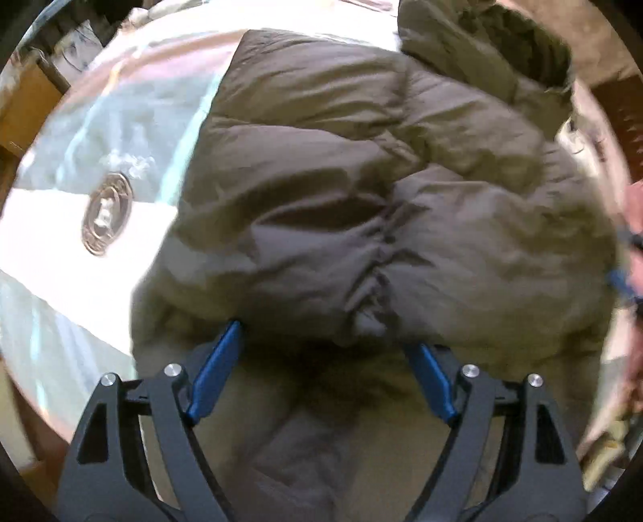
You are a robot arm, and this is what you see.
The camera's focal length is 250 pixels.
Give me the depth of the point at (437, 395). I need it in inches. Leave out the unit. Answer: 2.7
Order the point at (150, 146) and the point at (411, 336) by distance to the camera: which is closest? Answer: point at (411, 336)
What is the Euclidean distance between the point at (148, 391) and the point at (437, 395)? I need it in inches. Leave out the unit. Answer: 3.8
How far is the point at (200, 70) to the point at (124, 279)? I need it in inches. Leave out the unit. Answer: 9.1
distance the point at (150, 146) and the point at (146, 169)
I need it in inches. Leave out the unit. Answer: 1.0
